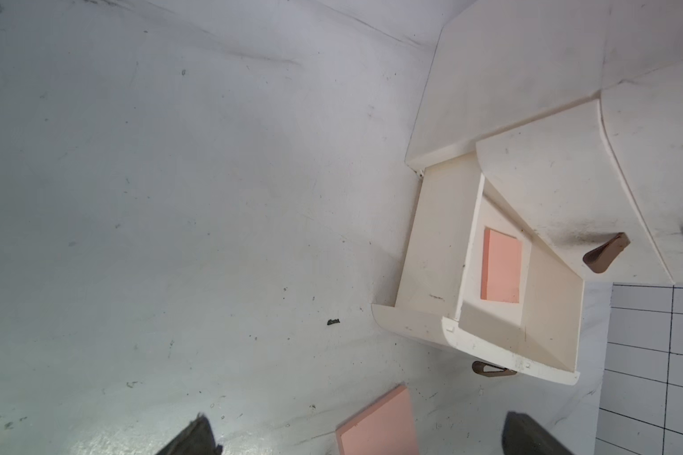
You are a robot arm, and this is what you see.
Prompt: side-to-side offset of the brown tab handle located at (598, 259) from fingertips
Response: 20 centimeters to the right

Prompt: how far do I still have to push forward to be even with the brown tab handle located at (598, 259)
Response: 16 centimeters

